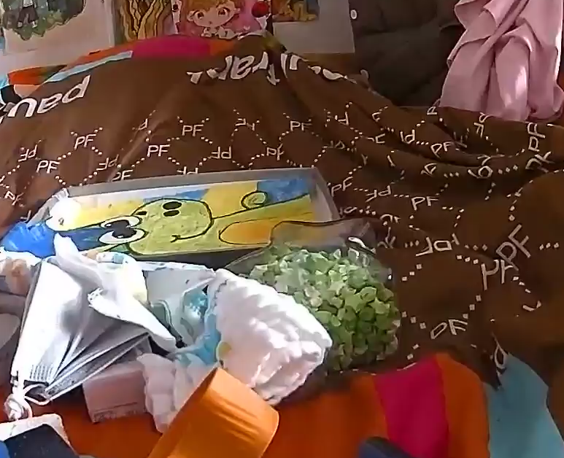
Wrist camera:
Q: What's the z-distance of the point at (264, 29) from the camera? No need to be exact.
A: 133 centimetres
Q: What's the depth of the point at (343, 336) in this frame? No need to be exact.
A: 37 centimetres
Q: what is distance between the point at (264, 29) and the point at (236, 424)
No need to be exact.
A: 125 centimetres
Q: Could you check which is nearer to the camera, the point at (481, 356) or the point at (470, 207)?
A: the point at (481, 356)
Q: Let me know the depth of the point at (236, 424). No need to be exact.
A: 24 centimetres
